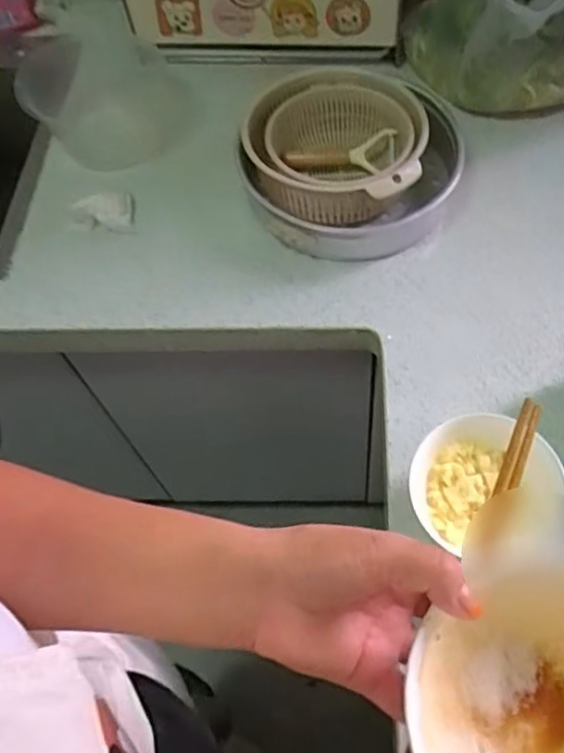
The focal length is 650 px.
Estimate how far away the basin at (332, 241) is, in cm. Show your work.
Opposite edges: (255, 213), (463, 141)
Actual size ≈ 26.0 cm
Apparent size = sqrt((463 - 255)^2 + (213 - 141)^2) = 220 px
Distance from the camera = focal length * actual size / apparent size = 650 * 26.0 / 220 = 76.8 cm
